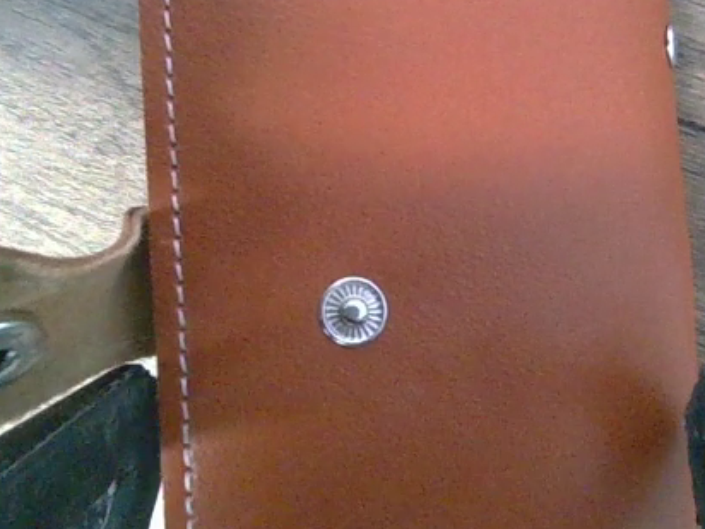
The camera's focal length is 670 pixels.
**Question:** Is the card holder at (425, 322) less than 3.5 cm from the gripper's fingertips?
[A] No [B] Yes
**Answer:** B

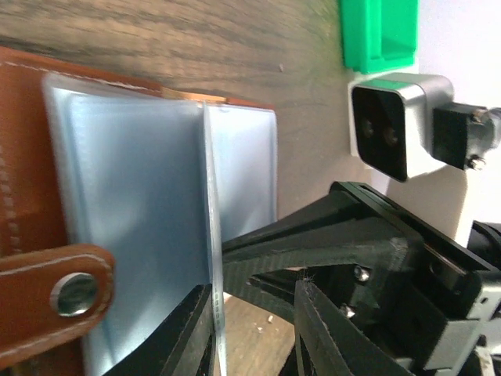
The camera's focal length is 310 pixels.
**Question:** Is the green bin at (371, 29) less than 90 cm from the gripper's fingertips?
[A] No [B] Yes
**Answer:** B

